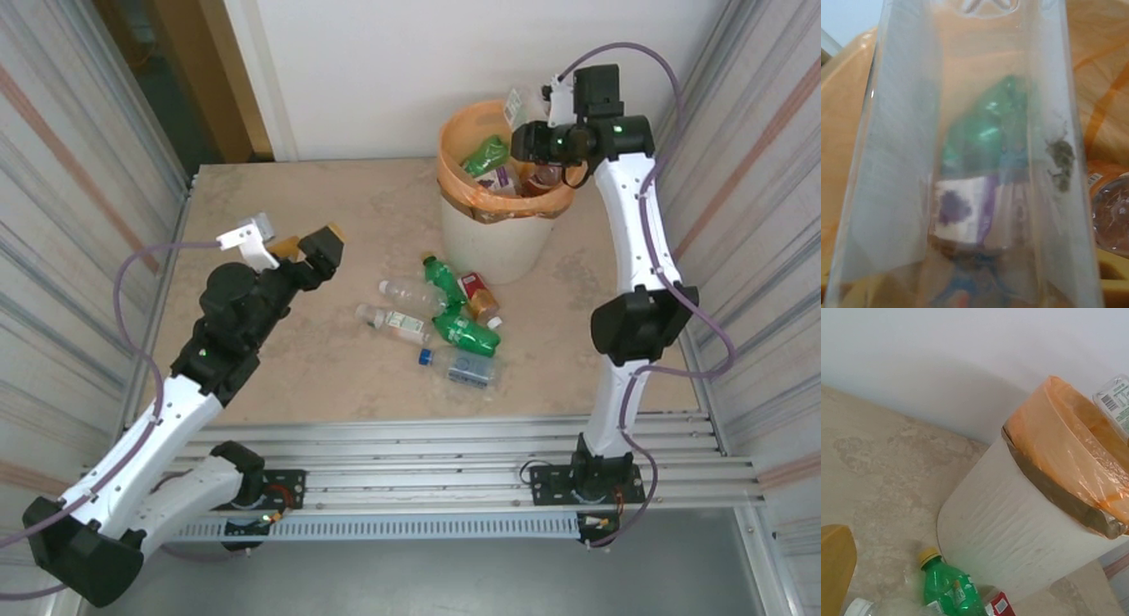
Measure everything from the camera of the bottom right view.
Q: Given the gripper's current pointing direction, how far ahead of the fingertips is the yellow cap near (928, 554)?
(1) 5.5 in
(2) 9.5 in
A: 2
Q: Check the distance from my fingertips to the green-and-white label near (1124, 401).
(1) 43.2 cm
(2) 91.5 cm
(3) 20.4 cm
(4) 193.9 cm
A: 1
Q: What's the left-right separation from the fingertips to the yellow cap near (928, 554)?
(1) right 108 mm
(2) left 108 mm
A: 2
